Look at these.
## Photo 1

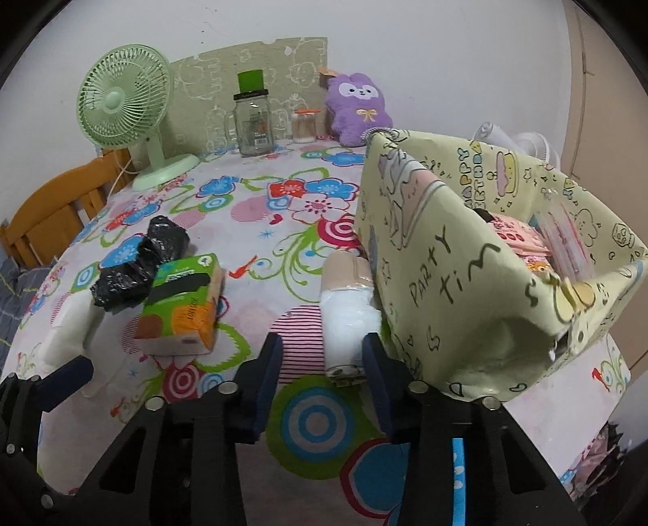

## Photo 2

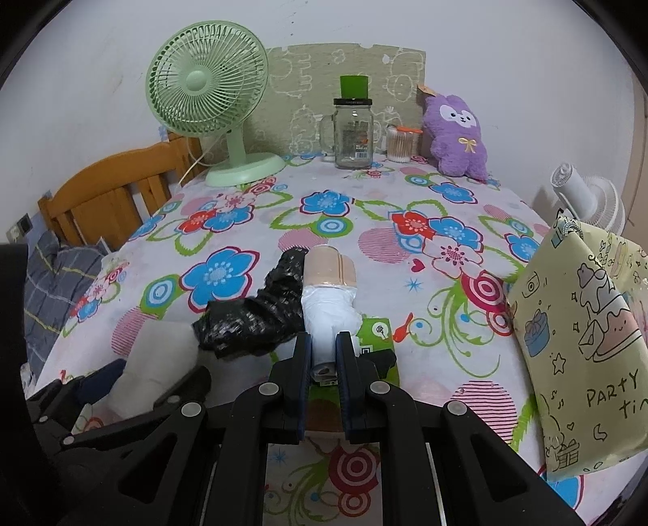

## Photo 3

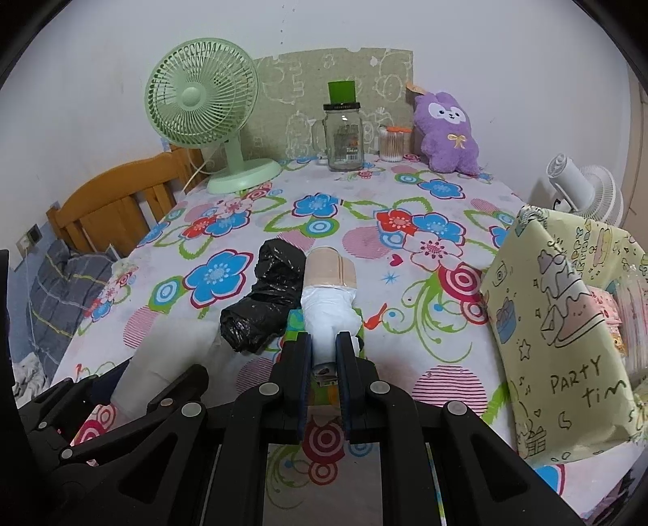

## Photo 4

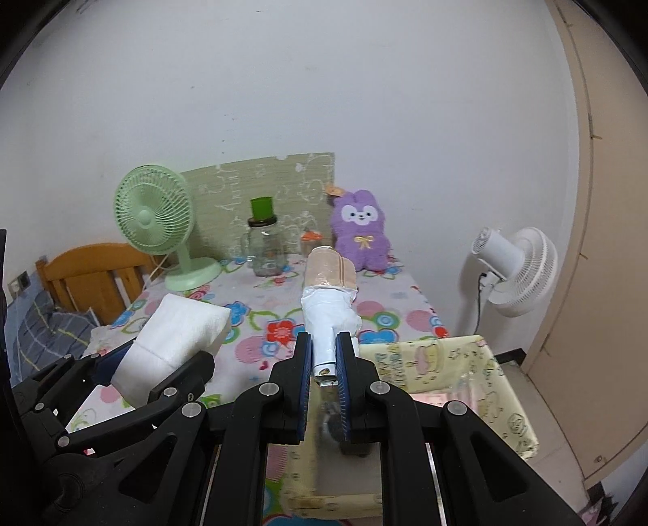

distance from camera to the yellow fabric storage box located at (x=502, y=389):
6.6 inches.
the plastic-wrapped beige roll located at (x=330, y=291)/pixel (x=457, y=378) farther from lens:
Pixel (x=457, y=378).
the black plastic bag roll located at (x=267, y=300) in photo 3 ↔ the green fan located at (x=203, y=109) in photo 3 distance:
13.8 inches.
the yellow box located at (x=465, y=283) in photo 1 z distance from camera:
2.2 inches.
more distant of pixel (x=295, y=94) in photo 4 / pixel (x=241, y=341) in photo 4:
Pixel (x=295, y=94) in photo 4.
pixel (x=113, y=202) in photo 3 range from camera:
23.8 inches.
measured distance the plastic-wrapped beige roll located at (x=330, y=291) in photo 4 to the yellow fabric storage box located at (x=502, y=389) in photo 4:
7.4 inches.
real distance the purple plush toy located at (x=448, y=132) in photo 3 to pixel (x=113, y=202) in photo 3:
39.2 inches.
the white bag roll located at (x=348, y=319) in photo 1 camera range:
5.3 inches.
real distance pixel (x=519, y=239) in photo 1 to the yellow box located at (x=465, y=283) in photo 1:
5.3 inches.
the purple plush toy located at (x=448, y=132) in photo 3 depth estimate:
15.7 inches.
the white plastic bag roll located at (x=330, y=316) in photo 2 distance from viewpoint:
5.3 inches.
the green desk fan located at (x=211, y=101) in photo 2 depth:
11.3 inches.
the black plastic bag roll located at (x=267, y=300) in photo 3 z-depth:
7.5 inches.
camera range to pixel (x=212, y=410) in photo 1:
2.5 inches.
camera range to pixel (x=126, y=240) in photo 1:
9.9 inches.
